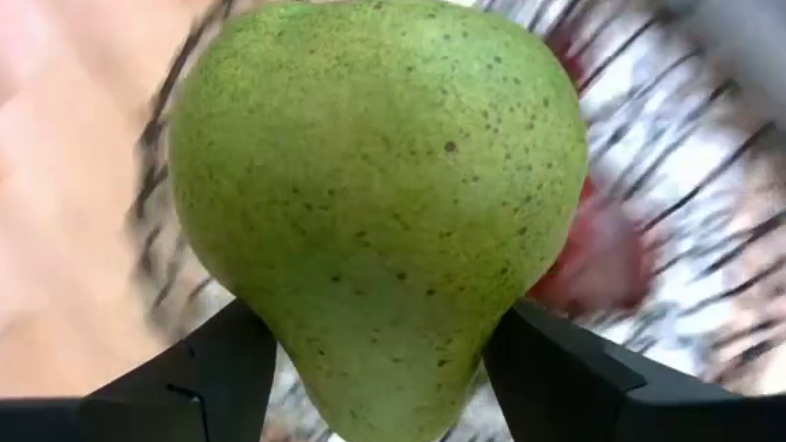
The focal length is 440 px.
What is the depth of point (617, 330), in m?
0.29
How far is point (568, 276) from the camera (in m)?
0.24
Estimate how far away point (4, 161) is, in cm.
32.5
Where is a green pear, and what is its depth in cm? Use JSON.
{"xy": [378, 208], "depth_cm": 6.8}
